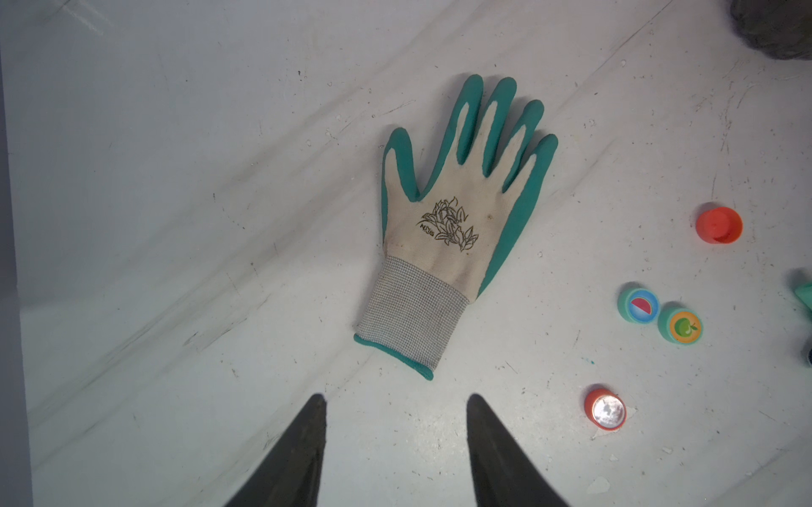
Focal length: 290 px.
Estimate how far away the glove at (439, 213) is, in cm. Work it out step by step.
Real size ≈ 22.5 cm
Opposite edges: (369, 345), (512, 78)
Apparent size = sqrt((512 - 369)^2 + (345 - 78)^2) = 303 px
Depth = focal length * real size / apparent size = 290 * 22.5 / 303 = 21.5 cm
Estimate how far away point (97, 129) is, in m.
0.269
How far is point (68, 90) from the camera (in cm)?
27.4
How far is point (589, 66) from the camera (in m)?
0.238
